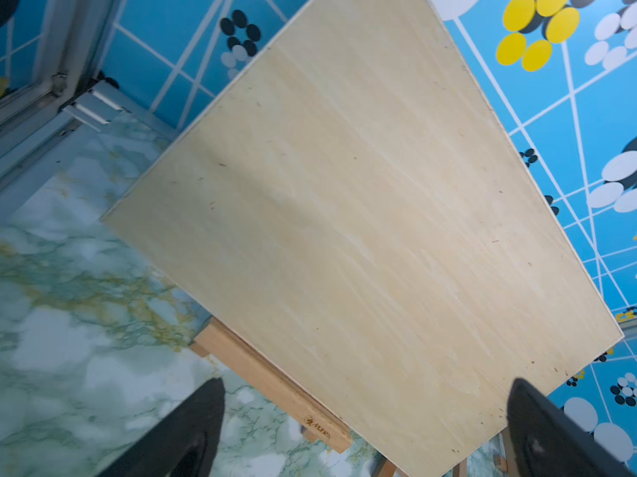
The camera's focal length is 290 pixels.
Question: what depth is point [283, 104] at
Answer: 22.6 centimetres

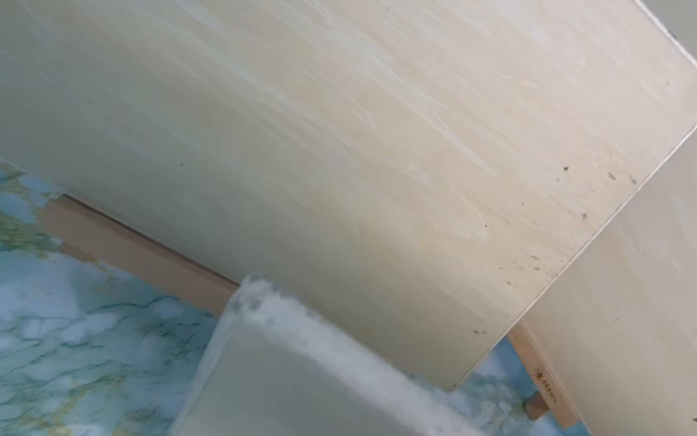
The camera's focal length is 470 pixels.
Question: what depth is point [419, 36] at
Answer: 26.4 centimetres

